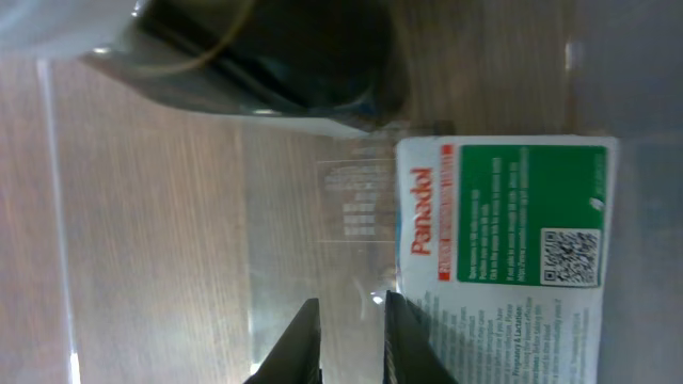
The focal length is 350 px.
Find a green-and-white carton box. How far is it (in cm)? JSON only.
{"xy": [506, 196], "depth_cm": 7.9}
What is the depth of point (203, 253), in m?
0.142
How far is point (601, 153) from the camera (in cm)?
7.5
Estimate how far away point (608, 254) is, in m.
0.111
